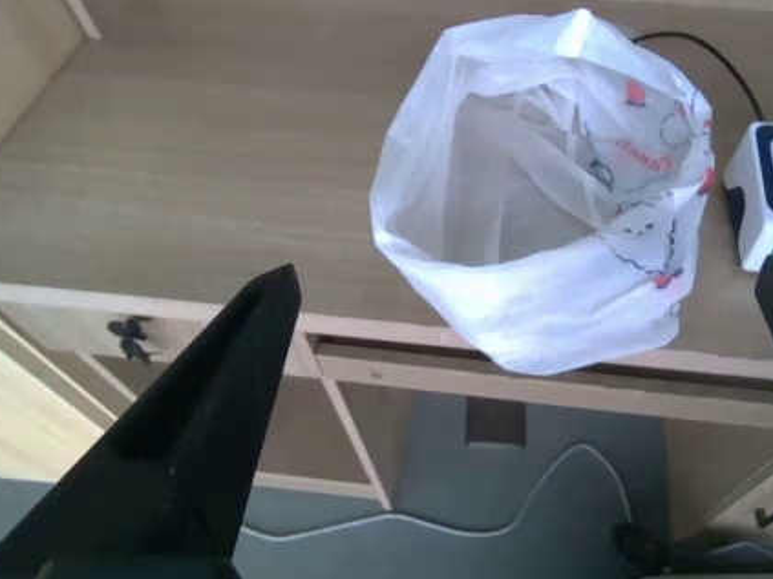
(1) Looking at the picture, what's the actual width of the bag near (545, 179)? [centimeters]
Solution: 25.1 cm
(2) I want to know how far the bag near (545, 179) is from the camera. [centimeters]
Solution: 53.8 cm
